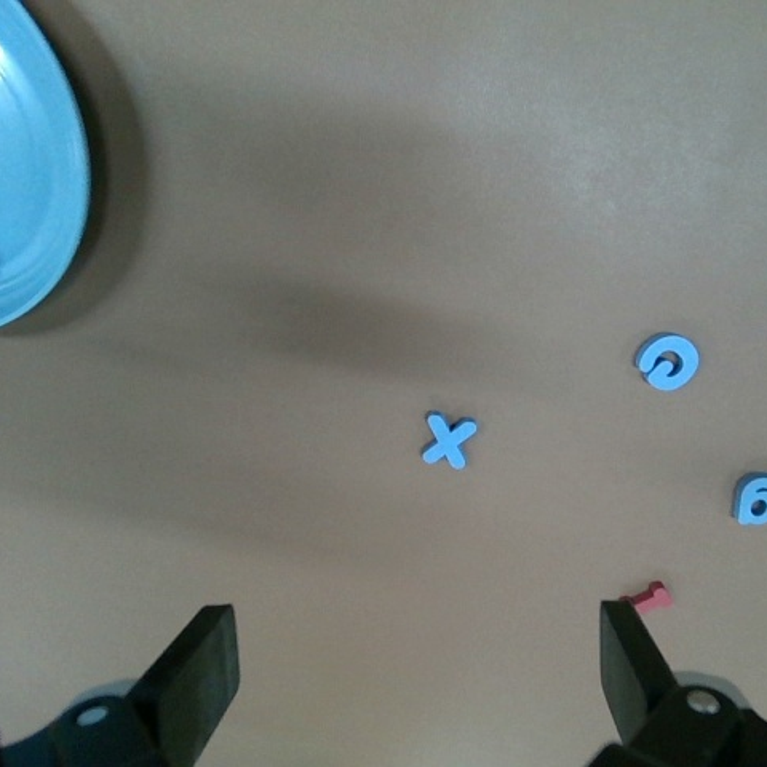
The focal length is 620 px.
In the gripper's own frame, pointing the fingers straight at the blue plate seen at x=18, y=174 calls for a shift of 21.5cm left and 15.0cm up.
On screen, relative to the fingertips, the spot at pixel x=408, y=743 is lower.
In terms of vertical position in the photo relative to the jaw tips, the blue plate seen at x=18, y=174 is further up.
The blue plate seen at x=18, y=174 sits 31.3cm from the gripper's fingertips.
